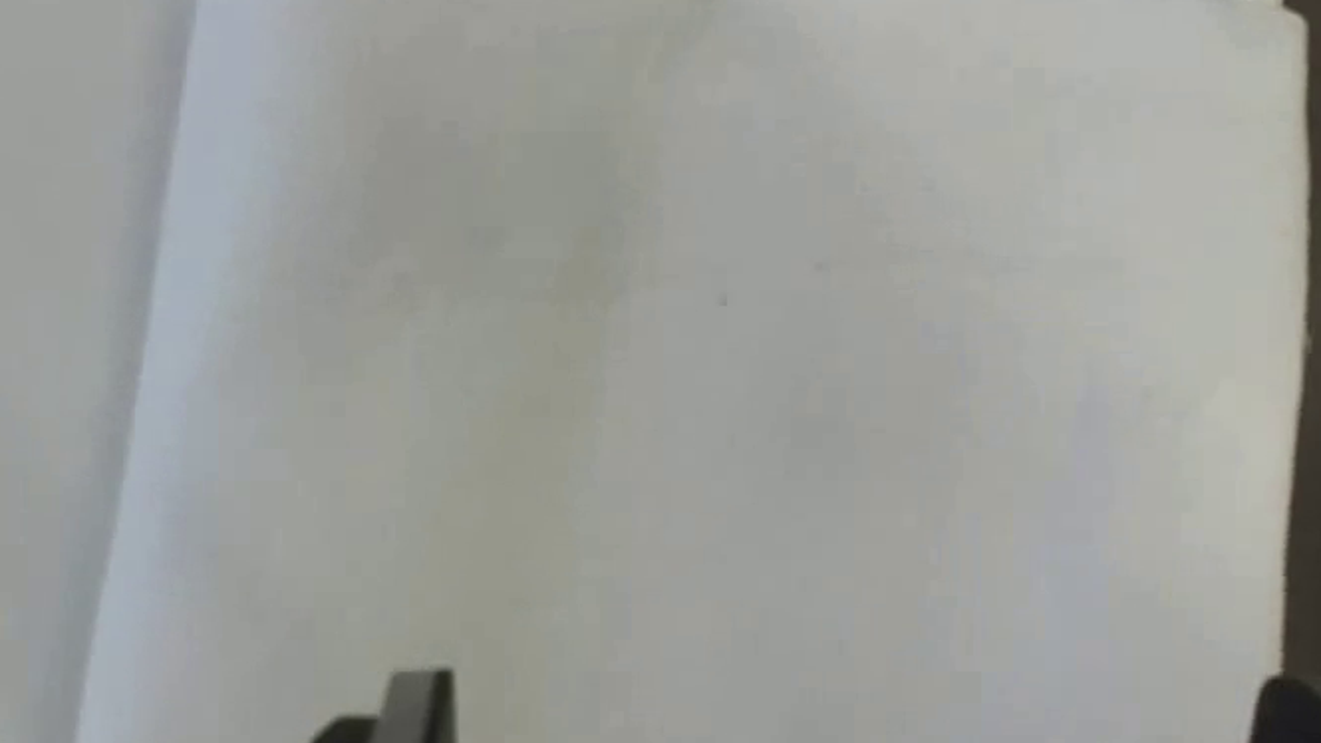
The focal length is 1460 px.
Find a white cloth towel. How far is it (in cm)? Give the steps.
Location: (722, 378)
Edge pixels: (145, 360), (1281, 528)
Span in pixels = √((1281 - 145)² + (528 - 360)²) = 1148 px
Real span ≈ 17.6 cm
Depth = focal length · real span / span in pixels = 1460 · 17.6 / 1148 = 22.4 cm
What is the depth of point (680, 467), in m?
0.225
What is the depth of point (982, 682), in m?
0.224
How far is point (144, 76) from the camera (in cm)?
23.9
